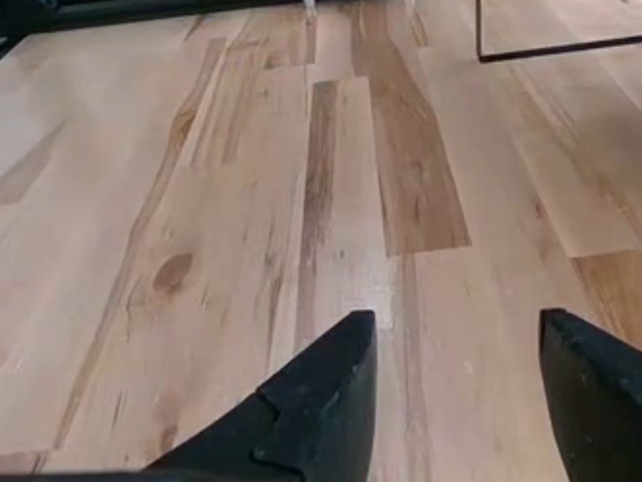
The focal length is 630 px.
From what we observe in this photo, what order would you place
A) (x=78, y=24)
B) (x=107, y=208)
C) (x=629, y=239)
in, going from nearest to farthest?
(x=629, y=239)
(x=107, y=208)
(x=78, y=24)

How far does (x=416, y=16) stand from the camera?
1.961 feet

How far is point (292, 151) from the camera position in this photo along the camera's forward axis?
0.424 metres

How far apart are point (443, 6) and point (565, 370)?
0.589m

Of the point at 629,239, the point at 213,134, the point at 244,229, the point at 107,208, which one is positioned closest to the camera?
the point at 629,239

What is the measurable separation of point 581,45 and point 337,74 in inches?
7.97

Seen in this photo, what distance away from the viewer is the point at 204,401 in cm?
26.8

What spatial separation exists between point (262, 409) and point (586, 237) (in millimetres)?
274

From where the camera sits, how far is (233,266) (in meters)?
0.337

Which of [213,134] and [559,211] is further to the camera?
[213,134]

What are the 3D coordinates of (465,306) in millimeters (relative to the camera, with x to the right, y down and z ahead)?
(66, 30, 283)

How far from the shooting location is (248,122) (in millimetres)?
469

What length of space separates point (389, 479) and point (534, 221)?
0.162 m

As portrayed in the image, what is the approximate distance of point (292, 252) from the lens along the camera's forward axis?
337mm

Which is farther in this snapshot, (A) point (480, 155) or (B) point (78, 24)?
(B) point (78, 24)

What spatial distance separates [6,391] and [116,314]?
5.5 centimetres

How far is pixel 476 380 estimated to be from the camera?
0.250m

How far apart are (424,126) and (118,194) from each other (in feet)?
0.664

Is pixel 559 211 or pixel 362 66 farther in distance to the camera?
pixel 362 66

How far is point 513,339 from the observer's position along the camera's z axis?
0.860ft

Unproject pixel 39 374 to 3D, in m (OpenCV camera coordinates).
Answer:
(-0.123, 0.059, 0.299)

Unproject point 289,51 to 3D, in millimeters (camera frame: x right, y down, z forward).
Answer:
(-27, -171, 573)

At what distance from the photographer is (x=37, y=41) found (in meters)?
0.700
